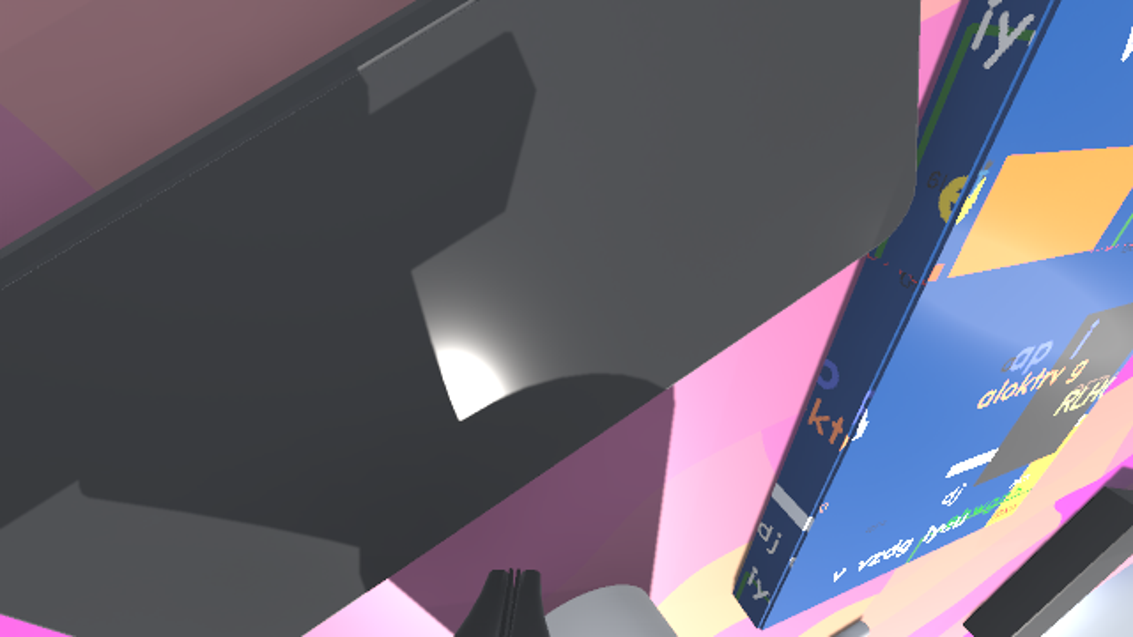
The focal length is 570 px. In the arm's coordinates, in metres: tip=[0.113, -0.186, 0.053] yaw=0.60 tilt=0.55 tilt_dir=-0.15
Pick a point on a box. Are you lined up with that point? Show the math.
Box: pixel (1061, 570)
Going straight down, the gripper lands at: (499, 543)
Error right in the image ≈ 0.342 m
Error up in the image ≈ -0.204 m
Image right, in the arm's axes = (cos(yaw), sin(yaw)) = (cos(0.60), sin(0.60)) = (0.825, 0.565)
Image up, in the arm's axes = (-sin(yaw), cos(yaw)) = (-0.565, 0.825)
Move = error right × image right + error up × image up = 0.342 × (0.825, 0.565) + (-0.204) × (-0.565, 0.825) = (0.397, 0.025) m
Goal = tip + move = (0.113, -0.186) + (0.397, 0.025) = (0.510, -0.161) m
Length of the move = √(0.397² + 0.025²) = 0.398 m
Lined up (within 0.02 m)? 0.398 ≥ 0.02, so no
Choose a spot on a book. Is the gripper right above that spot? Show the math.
Book: pixel (969, 310)
Going straight down, the gripper lands at: (499, 543)
Error right in the image ≈ 0.108 m
Error up in the image ≈ 0.043 m
Image right, in the arm's axes = (cos(yaw), sin(yaw)) = (cos(0.60), sin(0.60)) = (0.825, 0.565)
Image up, in the arm's axes = (-sin(yaw), cos(yaw)) = (-0.565, 0.825)
Move = error right × image right + error up × image up = 0.108 × (0.825, 0.565) + 0.043 × (-0.565, 0.825) = (0.065, 0.096) m
Goal = tip + move = (0.113, -0.186) + (0.065, 0.096) = (0.178, -0.090) m
Length of the move = √(0.065² + 0.096²) = 0.116 m
Lined up (within 0.02 m)? 0.116 ≥ 0.02, so no
